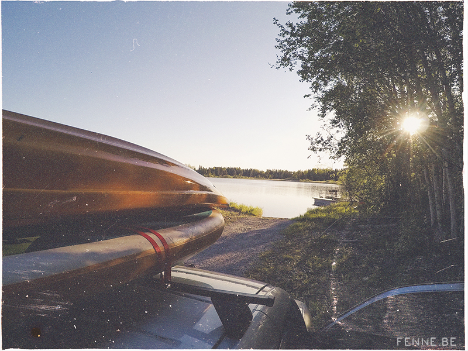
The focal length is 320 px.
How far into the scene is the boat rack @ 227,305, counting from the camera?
approximately 1.62 meters

